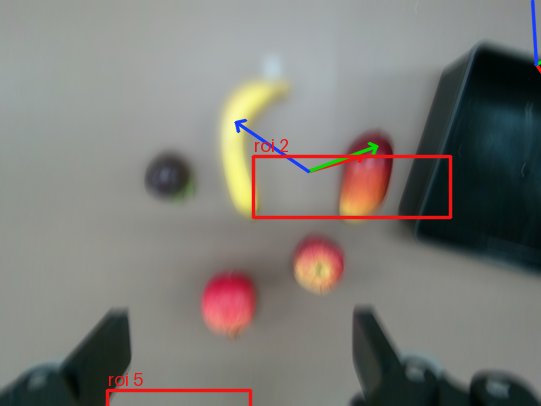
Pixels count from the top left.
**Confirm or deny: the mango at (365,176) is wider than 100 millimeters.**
no

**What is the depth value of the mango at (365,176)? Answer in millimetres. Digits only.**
488

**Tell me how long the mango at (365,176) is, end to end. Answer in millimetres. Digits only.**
115

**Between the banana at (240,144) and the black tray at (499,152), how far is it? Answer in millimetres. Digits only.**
364

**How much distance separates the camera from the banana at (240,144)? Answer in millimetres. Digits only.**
510

